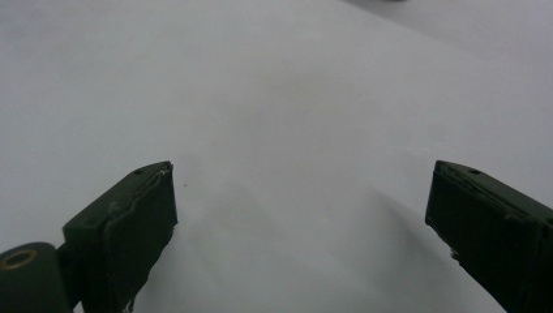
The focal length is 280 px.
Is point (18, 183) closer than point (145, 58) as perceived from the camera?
Yes

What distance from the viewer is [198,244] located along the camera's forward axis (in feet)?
0.344

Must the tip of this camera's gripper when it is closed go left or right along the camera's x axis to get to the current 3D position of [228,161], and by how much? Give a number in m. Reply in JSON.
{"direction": "left", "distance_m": 0.029}

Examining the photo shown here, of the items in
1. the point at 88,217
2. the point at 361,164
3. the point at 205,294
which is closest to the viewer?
the point at 88,217

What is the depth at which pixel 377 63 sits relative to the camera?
14.8 cm

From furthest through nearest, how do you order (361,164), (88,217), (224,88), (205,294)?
(224,88) > (361,164) > (205,294) > (88,217)

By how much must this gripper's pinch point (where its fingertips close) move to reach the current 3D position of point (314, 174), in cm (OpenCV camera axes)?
(0.7, -0.1, 0.6)

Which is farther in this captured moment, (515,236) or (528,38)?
(528,38)

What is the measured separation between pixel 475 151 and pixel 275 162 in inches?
3.45

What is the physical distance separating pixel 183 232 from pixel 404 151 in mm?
98

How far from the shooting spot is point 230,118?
132 mm

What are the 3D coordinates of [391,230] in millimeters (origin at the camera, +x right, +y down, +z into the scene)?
(44, 28, 107)

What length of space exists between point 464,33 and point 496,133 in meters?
0.068

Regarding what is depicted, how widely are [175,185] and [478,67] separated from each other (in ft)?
0.531

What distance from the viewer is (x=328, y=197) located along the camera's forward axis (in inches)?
4.46

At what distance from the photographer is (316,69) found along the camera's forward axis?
146mm

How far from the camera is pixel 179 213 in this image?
4.35 inches

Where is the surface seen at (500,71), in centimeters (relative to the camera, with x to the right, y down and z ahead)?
(11.7, -4.5, 14.6)

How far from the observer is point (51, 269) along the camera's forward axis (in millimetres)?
53

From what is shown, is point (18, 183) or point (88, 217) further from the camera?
point (18, 183)

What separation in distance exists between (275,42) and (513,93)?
123 millimetres

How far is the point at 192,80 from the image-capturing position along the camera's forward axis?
0.468 ft

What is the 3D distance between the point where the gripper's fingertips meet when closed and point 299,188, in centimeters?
0.5

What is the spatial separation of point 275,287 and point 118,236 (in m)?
0.057

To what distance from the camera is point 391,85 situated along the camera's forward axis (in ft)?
0.463

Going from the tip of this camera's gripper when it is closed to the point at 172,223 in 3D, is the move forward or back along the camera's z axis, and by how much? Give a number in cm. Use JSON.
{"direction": "back", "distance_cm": 1.9}

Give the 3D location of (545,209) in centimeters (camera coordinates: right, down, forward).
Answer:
(6.1, 1.2, 6.3)
